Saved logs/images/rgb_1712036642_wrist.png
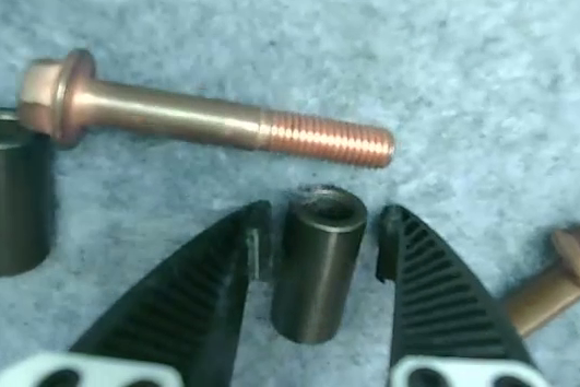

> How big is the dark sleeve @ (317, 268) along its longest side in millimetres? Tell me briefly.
Around 37 mm, longest side.
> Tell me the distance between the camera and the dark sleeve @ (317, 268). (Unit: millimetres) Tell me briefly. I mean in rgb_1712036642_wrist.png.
About 107 mm.
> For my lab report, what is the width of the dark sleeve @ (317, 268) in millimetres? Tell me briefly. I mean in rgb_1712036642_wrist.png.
Approximately 17 mm.
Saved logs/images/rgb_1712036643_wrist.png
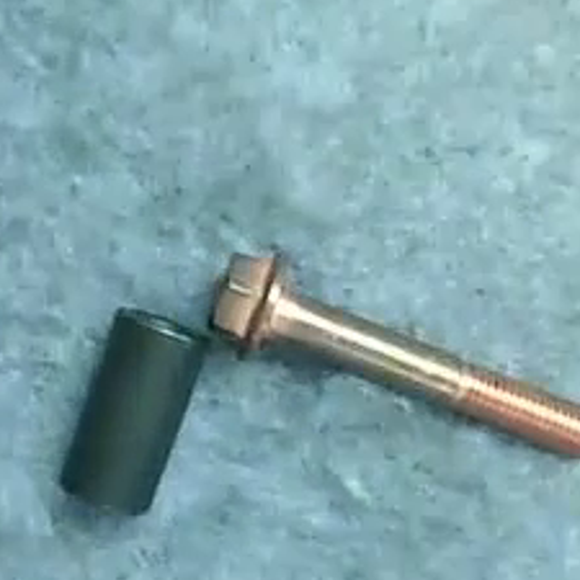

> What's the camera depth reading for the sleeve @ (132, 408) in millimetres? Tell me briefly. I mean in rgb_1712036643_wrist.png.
206 mm from the camera.
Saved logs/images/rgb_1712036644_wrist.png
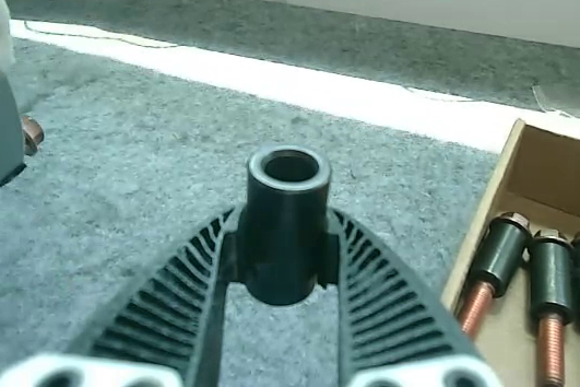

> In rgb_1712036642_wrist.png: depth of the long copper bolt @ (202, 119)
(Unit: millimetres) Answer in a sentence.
That's 101 mm.
